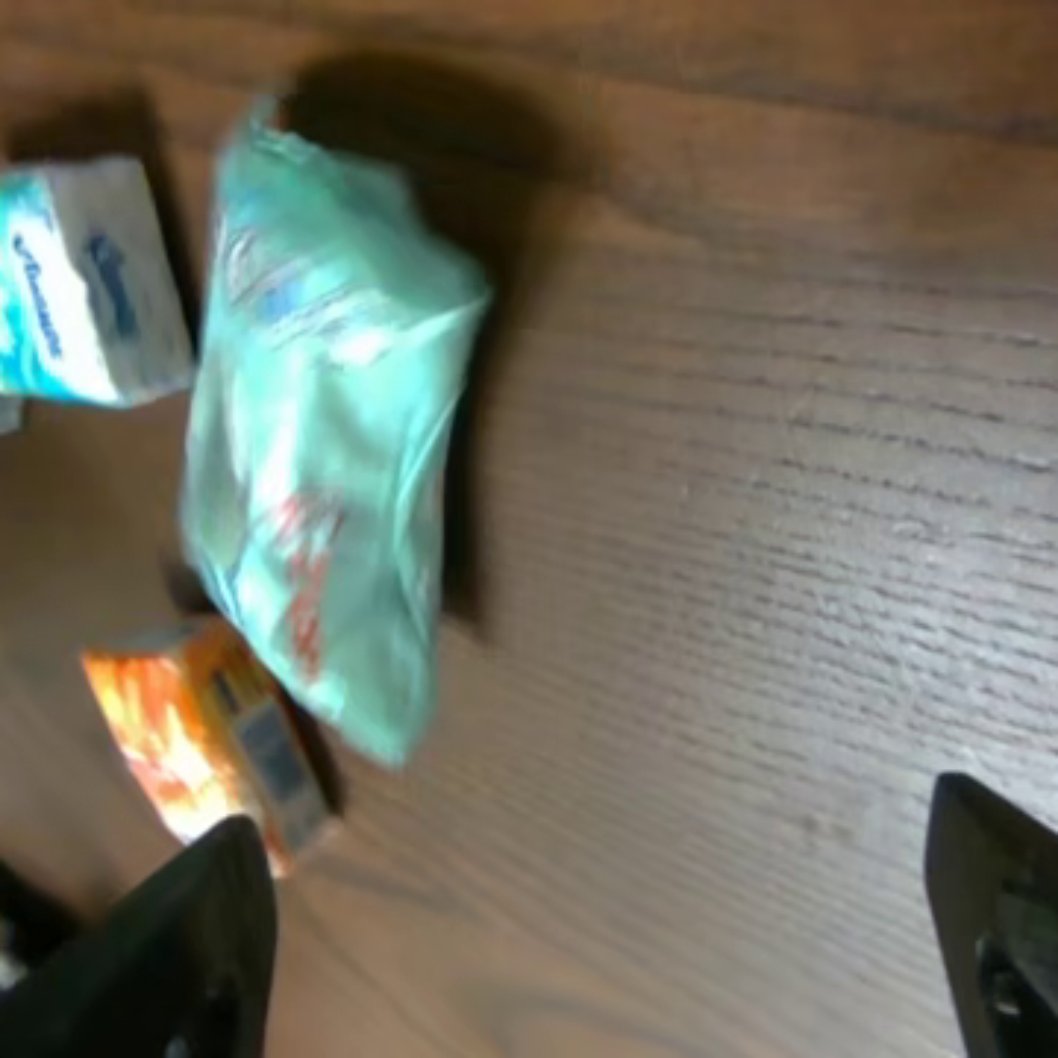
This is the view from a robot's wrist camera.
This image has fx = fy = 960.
If the teal packet seen at (x=348, y=298) were pushed a little toward the left edge of the frame, would it get farther from the centre?
1) yes
2) no
Answer:
1
Does the teal packet seen at (x=348, y=298) fall inside the left half of the frame?
1) no
2) yes
Answer:
2
